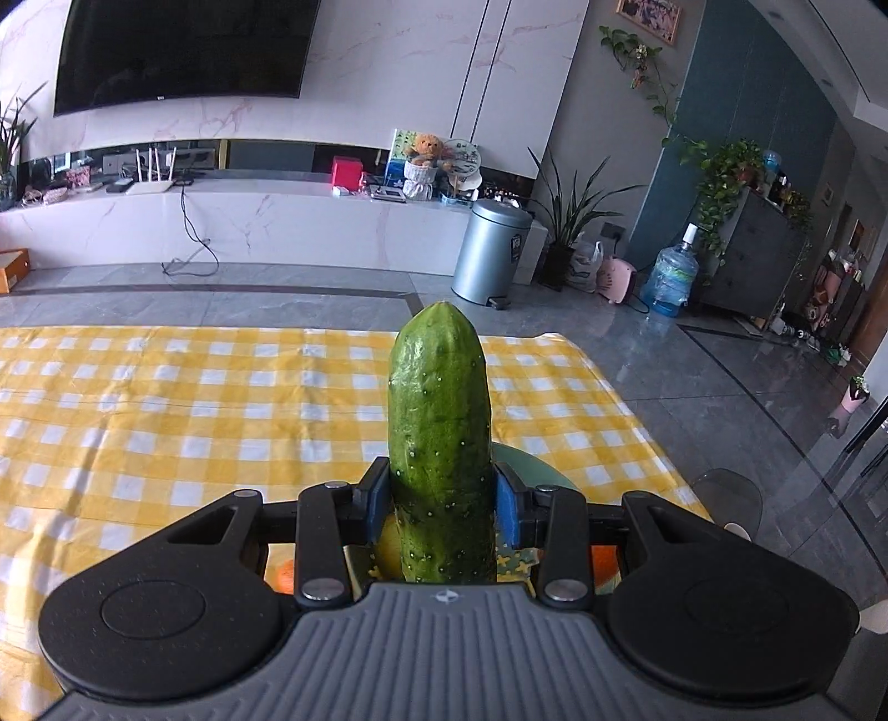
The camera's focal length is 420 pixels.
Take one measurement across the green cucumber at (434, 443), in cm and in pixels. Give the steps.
Physical span ≈ 3.2 cm
Opposite edges: (389, 446), (490, 440)
Span in pixels = √((490 - 389)² + (446 - 440)²) = 101 px
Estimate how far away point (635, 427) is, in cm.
54.5
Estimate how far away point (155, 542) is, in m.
0.061
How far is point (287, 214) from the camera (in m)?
1.483
